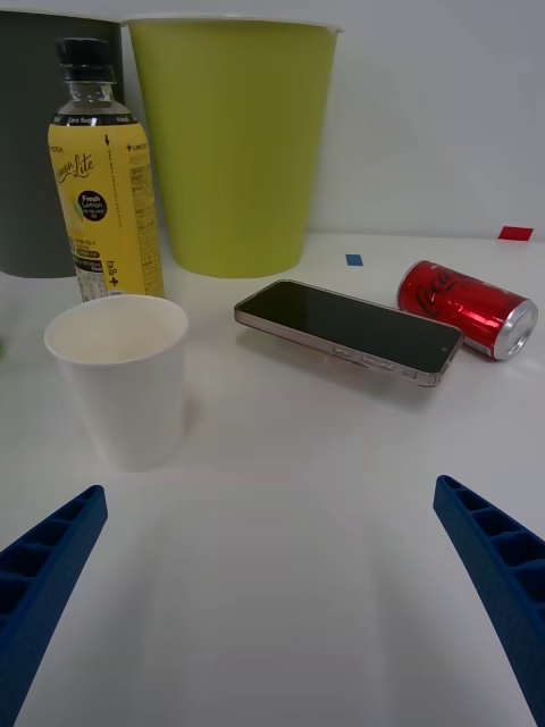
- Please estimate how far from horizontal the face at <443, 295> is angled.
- 55°.
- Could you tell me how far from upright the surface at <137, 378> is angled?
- 9°.
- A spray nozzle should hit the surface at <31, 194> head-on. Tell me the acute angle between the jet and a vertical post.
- 86°.
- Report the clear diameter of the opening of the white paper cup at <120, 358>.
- 6.5 centimeters.
